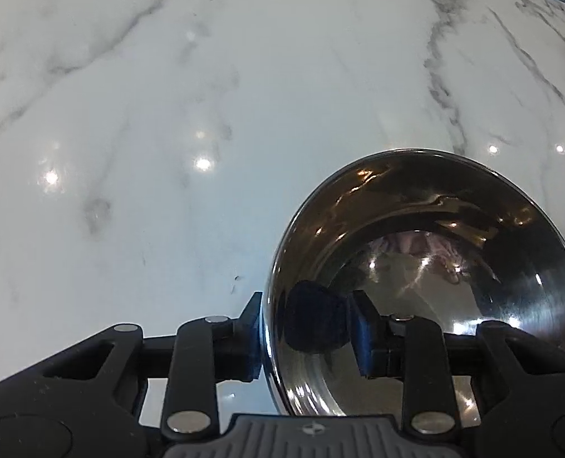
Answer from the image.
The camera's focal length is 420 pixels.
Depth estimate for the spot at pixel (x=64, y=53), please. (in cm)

22.4 cm.

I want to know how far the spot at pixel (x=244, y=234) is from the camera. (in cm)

19.6 cm.

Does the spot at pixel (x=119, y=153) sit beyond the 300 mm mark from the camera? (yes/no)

No.

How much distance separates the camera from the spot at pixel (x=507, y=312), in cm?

16.0 cm.

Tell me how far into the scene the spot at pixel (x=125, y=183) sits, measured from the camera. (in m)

0.196 m.

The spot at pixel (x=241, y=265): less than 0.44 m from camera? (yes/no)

Yes.

